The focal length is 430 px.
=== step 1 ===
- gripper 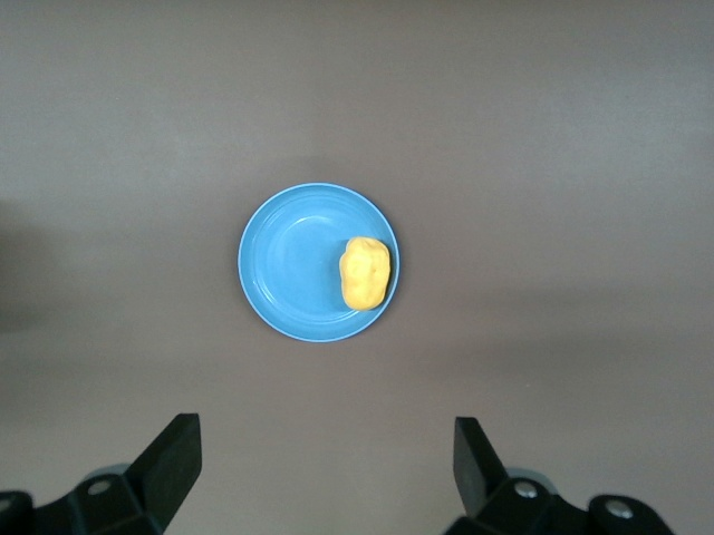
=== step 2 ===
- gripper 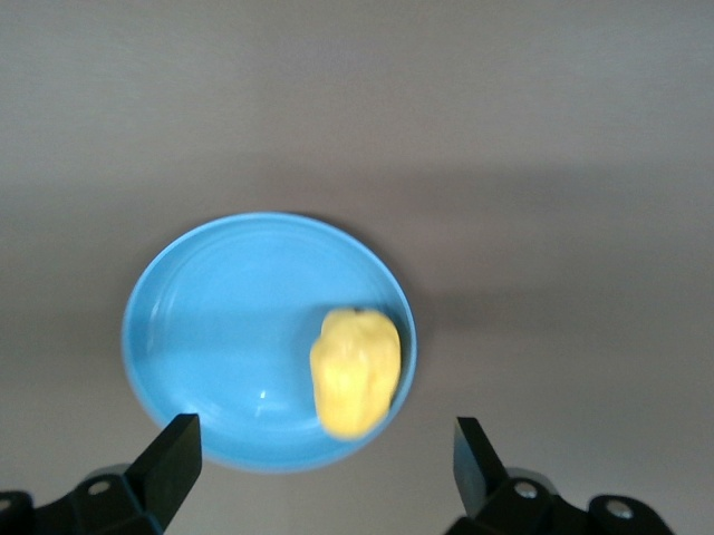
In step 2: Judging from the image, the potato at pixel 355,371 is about 91 mm long.
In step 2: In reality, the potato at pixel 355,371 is 60 mm wide.
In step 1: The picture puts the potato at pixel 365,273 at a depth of 508 mm.
